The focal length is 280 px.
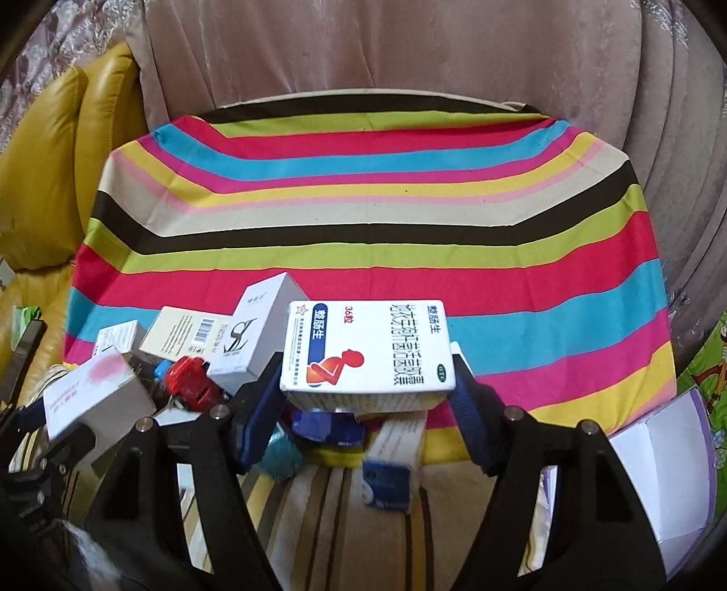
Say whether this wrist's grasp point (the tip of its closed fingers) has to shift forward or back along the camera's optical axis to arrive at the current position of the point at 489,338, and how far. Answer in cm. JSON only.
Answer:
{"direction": "forward", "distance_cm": 10.6}

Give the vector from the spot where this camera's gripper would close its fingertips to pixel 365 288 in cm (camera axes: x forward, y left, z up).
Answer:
(15.4, 0.4, 3.1)

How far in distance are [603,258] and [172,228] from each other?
633 mm

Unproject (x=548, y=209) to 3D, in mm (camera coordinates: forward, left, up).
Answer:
(331, -259, 105)

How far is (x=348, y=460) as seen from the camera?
0.165 meters

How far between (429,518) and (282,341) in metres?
0.135

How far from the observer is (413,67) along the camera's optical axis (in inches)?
17.46

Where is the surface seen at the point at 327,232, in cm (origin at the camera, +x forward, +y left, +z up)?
(35.2, 5.2, 6.5)

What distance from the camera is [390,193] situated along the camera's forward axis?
422 millimetres

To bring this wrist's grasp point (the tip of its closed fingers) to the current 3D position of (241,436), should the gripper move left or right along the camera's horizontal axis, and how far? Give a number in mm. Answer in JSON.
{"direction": "left", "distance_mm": 37}

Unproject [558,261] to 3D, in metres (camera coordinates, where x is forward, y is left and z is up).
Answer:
(0.285, -0.234, 0.026)

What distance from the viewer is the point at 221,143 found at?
1.605 feet

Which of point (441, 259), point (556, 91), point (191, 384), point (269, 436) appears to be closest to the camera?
point (269, 436)

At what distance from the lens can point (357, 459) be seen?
0.166m

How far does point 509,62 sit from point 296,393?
67.3cm

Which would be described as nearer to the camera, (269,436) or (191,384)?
(269,436)

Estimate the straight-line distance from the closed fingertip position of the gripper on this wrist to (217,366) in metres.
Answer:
0.094

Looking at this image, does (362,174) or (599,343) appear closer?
(599,343)

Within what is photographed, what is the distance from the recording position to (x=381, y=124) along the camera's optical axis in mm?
513

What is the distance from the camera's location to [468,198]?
1.339 feet

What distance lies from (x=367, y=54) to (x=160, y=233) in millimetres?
509

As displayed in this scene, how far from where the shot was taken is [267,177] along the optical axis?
0.487m

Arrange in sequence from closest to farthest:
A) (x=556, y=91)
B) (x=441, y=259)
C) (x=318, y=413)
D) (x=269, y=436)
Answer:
(x=269, y=436), (x=318, y=413), (x=441, y=259), (x=556, y=91)

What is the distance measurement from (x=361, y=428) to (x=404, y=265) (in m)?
0.189

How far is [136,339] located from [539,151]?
666 millimetres

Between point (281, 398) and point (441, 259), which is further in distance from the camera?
point (441, 259)

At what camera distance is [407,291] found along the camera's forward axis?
27.9cm
